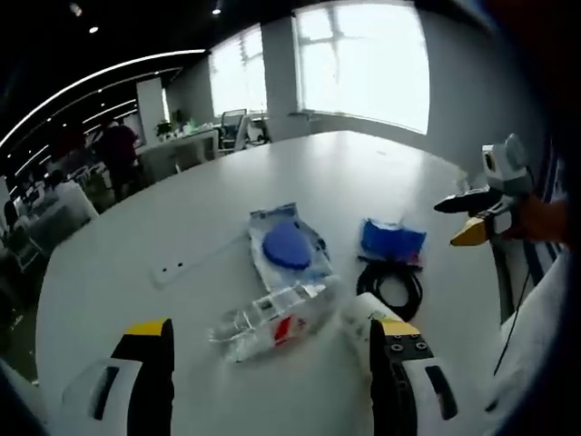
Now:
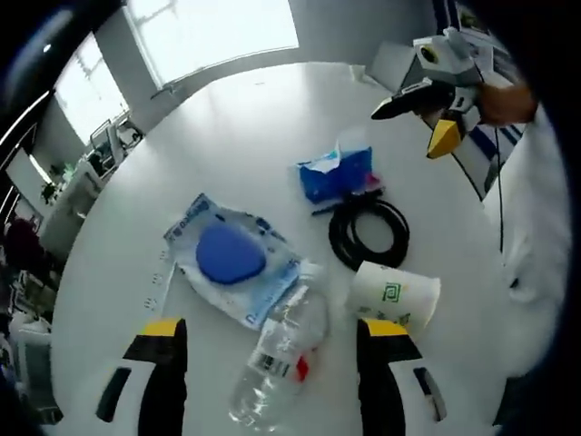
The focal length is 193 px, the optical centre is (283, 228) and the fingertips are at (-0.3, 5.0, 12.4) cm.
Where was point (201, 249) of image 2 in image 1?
[271, 234]
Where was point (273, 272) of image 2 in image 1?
[307, 274]
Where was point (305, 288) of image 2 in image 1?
[323, 287]
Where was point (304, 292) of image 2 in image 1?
[321, 289]
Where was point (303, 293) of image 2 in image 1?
[320, 289]
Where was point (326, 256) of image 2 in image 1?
[349, 286]
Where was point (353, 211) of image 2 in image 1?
[386, 269]
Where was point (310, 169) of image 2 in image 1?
[372, 224]
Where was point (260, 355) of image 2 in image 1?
[266, 300]
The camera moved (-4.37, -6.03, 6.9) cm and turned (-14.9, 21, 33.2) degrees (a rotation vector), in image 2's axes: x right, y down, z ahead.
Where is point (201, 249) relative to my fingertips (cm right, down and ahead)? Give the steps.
Match in image 1: (271, 234)
Lens distortion: small
Without the rotation = (271, 234) rotated by (14.9, -21, -33.2) degrees = (188, 212)
Shift in y = 212 - 249 = -37 px
Pixels from centre = 212 - 228 = -16 px
Depth = (focal length · move down - pixels from centre · move ahead) / shift = (193 · (-6.03) - (-16) · 6.9) / (-37) = (-1163.79 - (-110.4)) / (-37) = -1053.39 / (-37) = 28.5 cm
Right of the camera ≈ -12.8 cm
Down from the camera ≈ 3.3 cm
Offset = (right, down, depth) - fingertips = (-12.8, 3.3, 28.5) - (-0.3, 5.0, 12.4) = (-12.5, -1.7, 16.1) cm
Would the fingertips close on that exact spot? no
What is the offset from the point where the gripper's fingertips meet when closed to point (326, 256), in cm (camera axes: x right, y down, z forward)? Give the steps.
Match in image 1: (349, 286)
Lens distortion: small
Without the rotation = (349, 286) rotated by (14.9, -21, -33.2) degrees = (284, 212)
Shift in y = 212 - 256 = -44 px
Pixels from centre = 212 - 228 = -16 px
Depth = (focal length · move down - pixels from centre · move ahead) / shift = (193 · (-6.03) - (-16) · 6.9) / (-44) = (-1163.79 - (-110.4)) / (-44) = -1053.39 / (-44) = 23.9 cm
Right of the camera ≈ 5.5 cm
Down from the camera ≈ 3.6 cm
Offset = (right, down, depth) - fingertips = (5.5, 3.6, 23.9) - (-0.3, 5.0, 12.4) = (5.8, -1.4, 11.5) cm
Would the fingertips close on that exact spot? no
